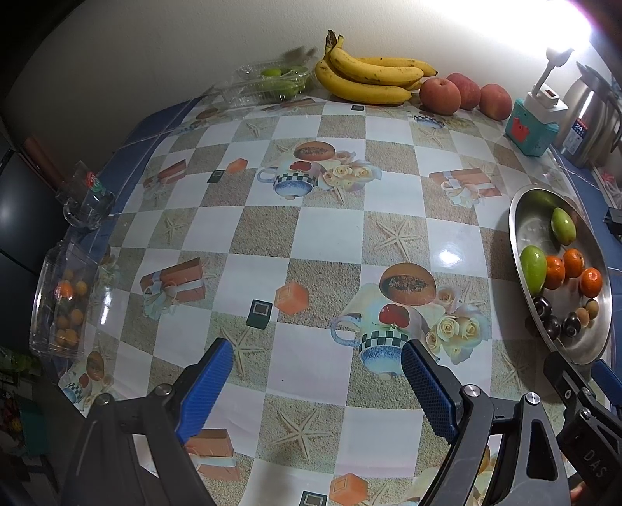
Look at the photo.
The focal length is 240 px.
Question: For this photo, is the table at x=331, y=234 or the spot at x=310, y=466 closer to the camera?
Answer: spot at x=310, y=466

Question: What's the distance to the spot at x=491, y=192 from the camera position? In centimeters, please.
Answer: 23

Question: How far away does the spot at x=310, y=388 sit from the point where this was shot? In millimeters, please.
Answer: 176

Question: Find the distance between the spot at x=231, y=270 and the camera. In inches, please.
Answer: 9

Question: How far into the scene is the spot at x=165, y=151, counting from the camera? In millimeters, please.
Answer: 327

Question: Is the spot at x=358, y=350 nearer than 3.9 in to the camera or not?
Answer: no

